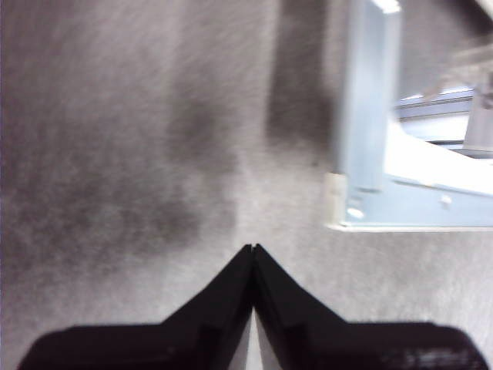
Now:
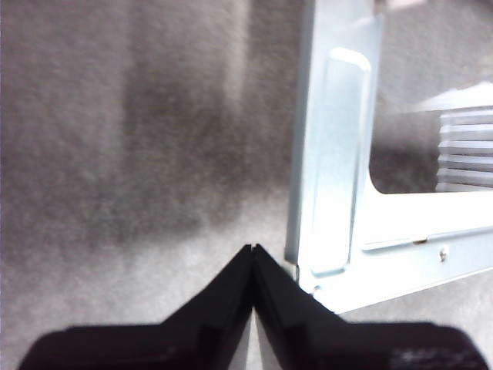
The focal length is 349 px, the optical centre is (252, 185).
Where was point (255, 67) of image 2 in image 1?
[293, 24]
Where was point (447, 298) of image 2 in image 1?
[429, 278]
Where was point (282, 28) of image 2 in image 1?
out of view
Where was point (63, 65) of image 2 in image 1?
out of view
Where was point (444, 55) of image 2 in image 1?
[433, 51]
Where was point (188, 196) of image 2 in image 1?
[232, 129]
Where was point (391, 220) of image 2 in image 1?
[411, 160]
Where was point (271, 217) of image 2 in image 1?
[296, 166]
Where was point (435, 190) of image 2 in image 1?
hidden
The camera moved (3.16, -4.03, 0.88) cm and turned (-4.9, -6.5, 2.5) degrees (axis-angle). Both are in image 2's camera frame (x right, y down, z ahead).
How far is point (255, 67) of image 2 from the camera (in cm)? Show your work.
In image 1: (293, 24)
Lens distortion: small
Without the rotation = (293, 24) rotated by (4.9, 6.5, -2.5) degrees = (328, -20)
Shift in y = -20 - 67 = -87 px
Pixels from centre = -20 - 185 = -205 px
Depth = (focal length * move down - pixels from centre * move ahead) / shift = (349 * (-4.03) - (-205) * 0.88) / (-87) = (-1406.47 - (-180.4)) / (-87) = -1226.07 / (-87) = 14.1 cm
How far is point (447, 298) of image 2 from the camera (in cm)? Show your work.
In image 1: (429, 278)
Lens distortion: small
Without the rotation = (429, 278) rotated by (4.9, 6.5, -2.5) degrees = (482, 243)
Shift in y = 243 - 298 = -55 px
Pixels from centre = 243 - 185 = 58 px
Depth = (focal length * move down - pixels from centre * move ahead) / shift = (349 * (-4.03) - 58 * 0.88) / (-55) = (-1406.47 - 51.04) / (-55) = -1457.51 / (-55) = 26.5 cm
